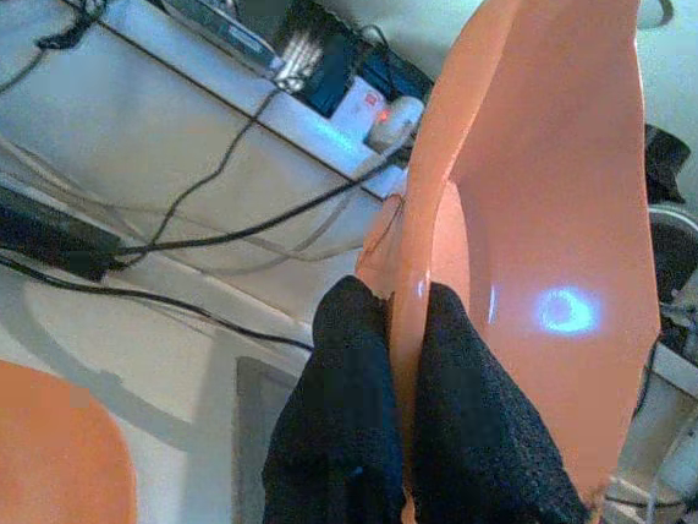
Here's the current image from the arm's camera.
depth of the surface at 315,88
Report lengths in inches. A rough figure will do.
Approximately 22 in
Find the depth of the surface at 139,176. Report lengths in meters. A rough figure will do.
Approximately 0.50 m
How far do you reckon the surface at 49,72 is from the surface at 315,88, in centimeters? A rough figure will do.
Approximately 27 cm
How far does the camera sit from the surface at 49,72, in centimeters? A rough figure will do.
Approximately 46 cm
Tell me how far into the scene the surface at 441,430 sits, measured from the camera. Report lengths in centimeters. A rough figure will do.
Approximately 6 cm
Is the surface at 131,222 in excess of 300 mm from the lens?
Yes
